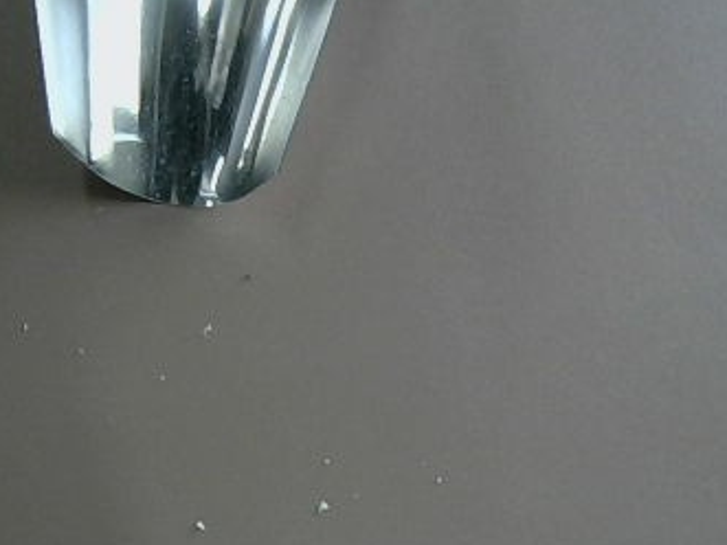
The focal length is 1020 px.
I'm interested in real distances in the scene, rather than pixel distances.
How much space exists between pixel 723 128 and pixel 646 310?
65 millimetres

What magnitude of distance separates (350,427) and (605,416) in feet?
0.273

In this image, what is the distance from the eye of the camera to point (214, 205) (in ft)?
1.071

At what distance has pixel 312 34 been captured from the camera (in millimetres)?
311

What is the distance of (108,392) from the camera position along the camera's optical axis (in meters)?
0.321

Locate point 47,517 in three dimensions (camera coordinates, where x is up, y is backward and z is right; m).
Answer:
(-0.077, -0.318, -0.099)

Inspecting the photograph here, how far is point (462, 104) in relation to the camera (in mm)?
332

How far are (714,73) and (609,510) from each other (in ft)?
0.484

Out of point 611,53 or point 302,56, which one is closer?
point 302,56

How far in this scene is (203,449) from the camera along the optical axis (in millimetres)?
321

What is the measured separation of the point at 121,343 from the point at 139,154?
5.9cm

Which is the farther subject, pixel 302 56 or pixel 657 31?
pixel 657 31

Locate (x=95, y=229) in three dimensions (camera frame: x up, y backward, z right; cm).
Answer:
(1.3, -32.5, -8.4)

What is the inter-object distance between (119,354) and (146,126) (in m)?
0.071

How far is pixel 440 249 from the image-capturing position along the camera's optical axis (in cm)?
32.8

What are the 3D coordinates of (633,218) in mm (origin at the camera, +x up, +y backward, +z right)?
(18, -332, 88)

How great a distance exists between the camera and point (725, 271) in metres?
0.332

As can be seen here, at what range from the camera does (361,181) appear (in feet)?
1.079

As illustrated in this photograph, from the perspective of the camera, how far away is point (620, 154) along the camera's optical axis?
1.093ft

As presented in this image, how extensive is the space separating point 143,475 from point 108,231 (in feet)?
0.255
